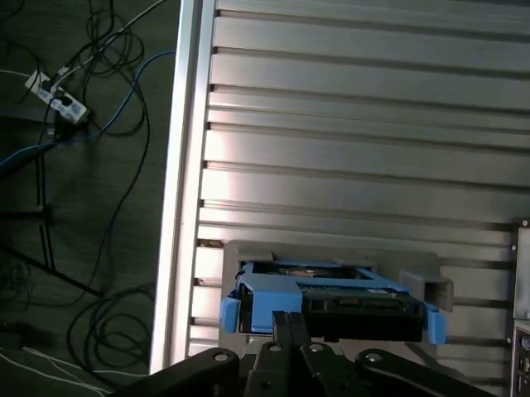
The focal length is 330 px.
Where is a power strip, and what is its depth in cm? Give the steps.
Location: (69, 107)
Edges: (30, 77), (84, 120)
Apparent size = √((84 − 30)² + (120 − 77)²) = 69 px
Actual size ≈ 23.3 cm
Depth = focal length × actual size / apparent size = 330 × 23.3 / 69 = 111.4 cm
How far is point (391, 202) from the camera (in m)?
0.335
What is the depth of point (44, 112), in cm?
110.1
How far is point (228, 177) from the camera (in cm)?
33.5
